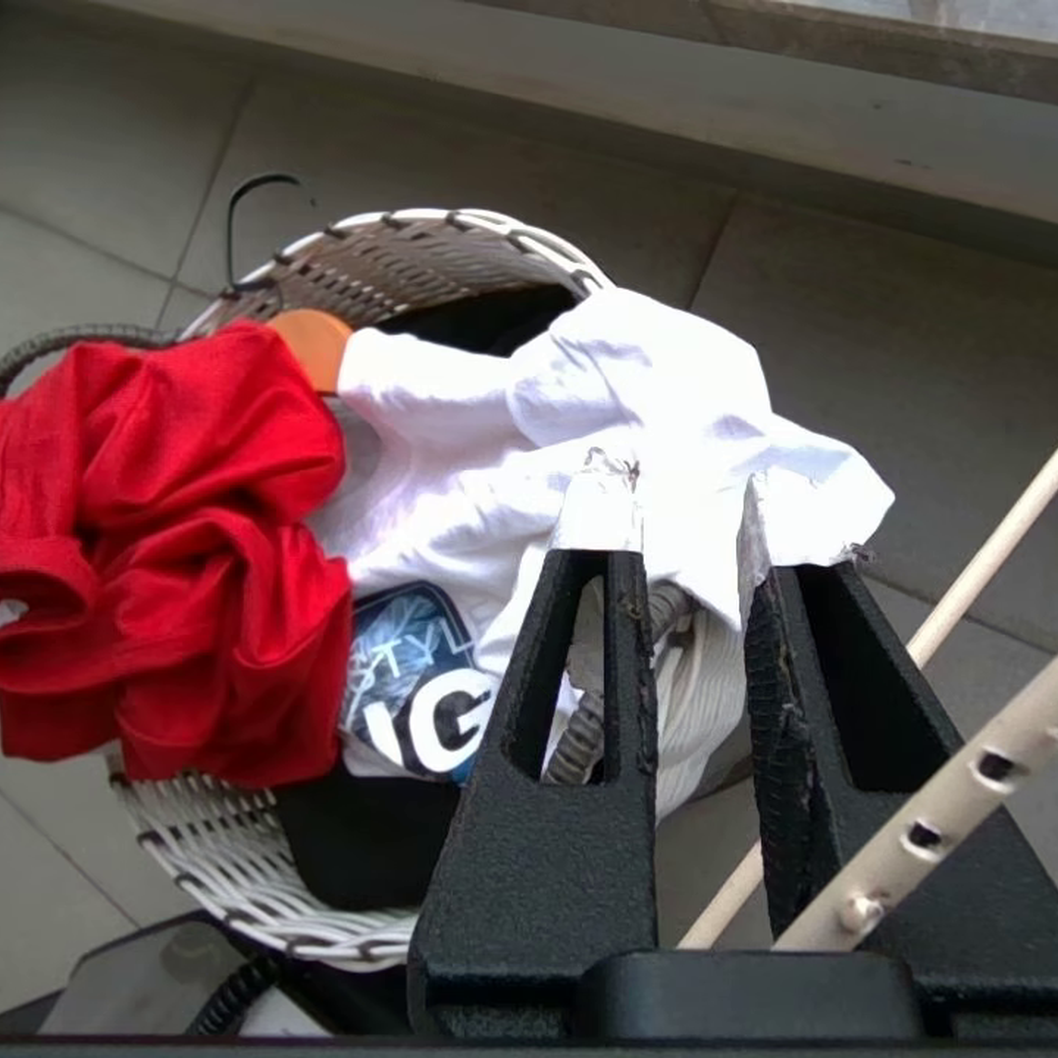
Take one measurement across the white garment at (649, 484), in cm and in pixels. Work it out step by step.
Physical span ≈ 24.6 cm
Edges: (339, 493), (879, 479)
Span in the image = √((879 − 339)² + (493 − 479)²) = 540 px
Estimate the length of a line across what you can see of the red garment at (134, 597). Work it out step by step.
Physical span ≈ 19.5 cm
Edges: (123, 348), (143, 778)
Span in the image = √((143 − 123)² + (778 − 348)²) = 430 px
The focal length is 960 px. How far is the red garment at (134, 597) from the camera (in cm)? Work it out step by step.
Depth = focal length × physical span ÷ span in the image = 960 × 19.5 ÷ 430 = 43.5 cm
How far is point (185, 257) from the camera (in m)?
1.041
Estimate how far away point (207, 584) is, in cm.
39.8
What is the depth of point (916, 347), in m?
0.671
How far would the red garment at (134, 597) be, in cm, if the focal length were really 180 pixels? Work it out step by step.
Depth = focal length × physical span ÷ span in the image = 180 × 19.5 ÷ 430 = 8.2 cm
